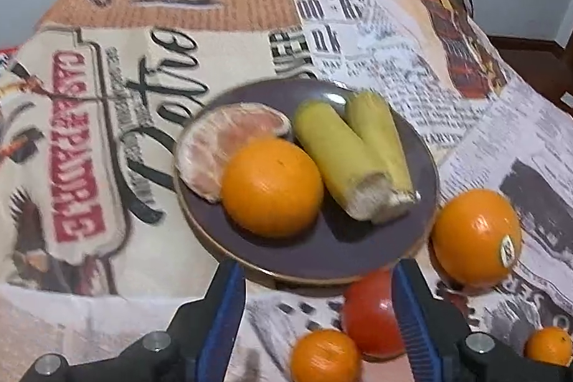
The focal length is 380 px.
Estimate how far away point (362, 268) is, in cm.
22.3
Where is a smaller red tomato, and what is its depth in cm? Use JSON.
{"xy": [366, 316], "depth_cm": 18.5}
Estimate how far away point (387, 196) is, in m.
0.231
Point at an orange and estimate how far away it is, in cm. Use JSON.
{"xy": [273, 184], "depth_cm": 21.3}
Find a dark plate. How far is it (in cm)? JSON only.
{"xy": [338, 252], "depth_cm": 23.8}
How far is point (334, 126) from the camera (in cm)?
26.0
